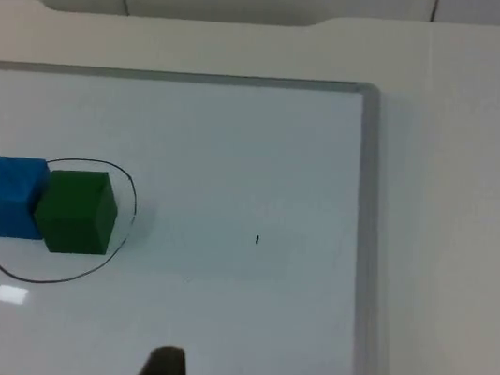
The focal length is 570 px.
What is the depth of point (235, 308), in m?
0.44
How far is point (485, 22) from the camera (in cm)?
69.5
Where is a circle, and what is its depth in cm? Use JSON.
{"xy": [26, 261], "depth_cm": 48.6}
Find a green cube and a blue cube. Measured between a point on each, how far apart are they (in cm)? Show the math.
Green cube: pixel (76, 209), depth ≈ 45.0 cm
Blue cube: pixel (7, 190), depth ≈ 46.7 cm
Offset in the image plane ≈ 6.1 cm
Depth offset = 46.7 - 45.0 = 1.7 cm
Distance = sqrt(offset in the image plane^2 + depth offset^2) = sqrt(6.1^2 + 1.7^2) = 6.3 cm
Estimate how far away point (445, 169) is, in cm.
53.3
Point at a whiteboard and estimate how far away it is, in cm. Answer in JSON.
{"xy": [234, 160], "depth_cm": 55.2}
